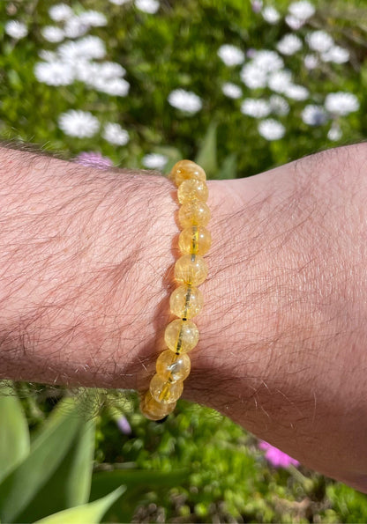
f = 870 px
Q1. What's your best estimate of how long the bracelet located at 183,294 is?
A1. Lengthwise, the bracelet located at 183,294 comes in at around 6.2cm.

